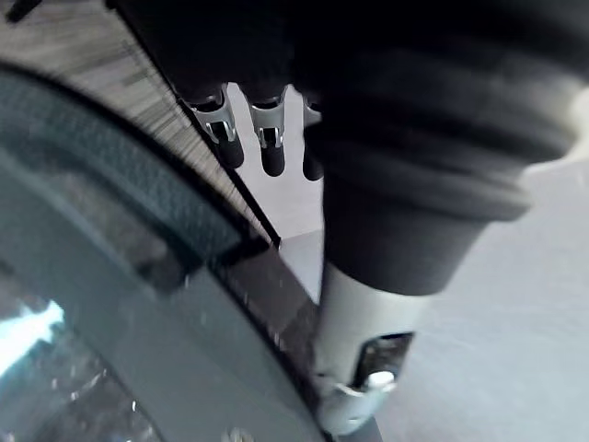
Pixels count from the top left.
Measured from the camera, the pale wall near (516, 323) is 0.691 m away.
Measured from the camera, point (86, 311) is 0.072 m away.
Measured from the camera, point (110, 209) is 0.075 m away.
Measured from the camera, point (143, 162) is 0.082 m away.
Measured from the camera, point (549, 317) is 0.670 m away.
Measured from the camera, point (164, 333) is 0.074 m away.
